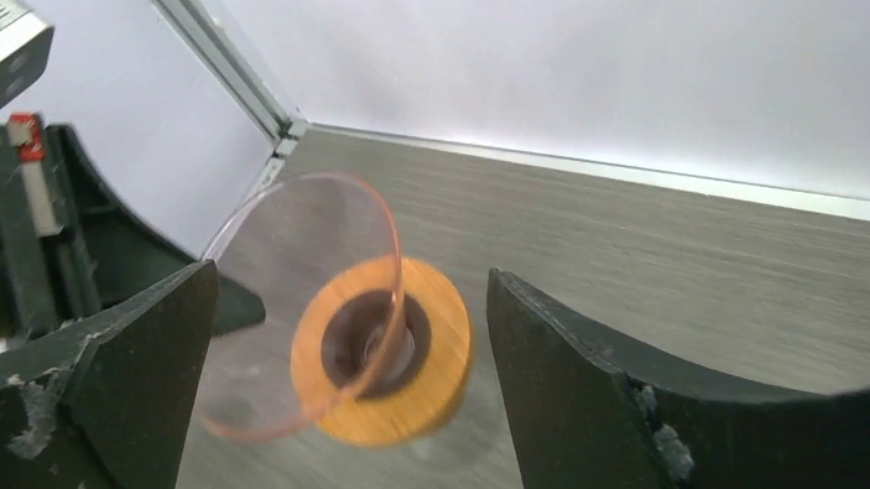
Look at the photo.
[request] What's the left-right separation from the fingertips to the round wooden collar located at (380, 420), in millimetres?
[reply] Right by 13 millimetres.
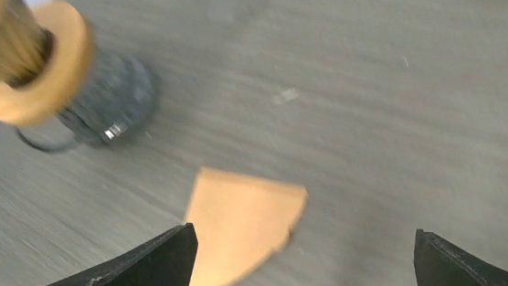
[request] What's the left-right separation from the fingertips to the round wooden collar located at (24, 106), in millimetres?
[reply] Left by 239 millimetres.
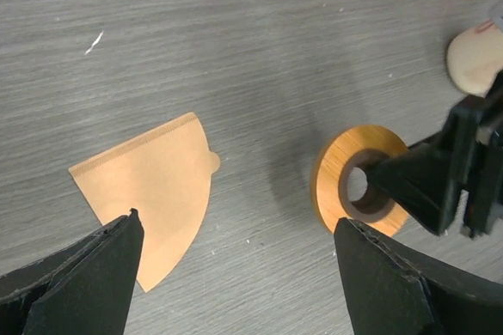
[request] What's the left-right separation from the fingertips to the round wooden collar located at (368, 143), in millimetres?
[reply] Right by 101 millimetres.
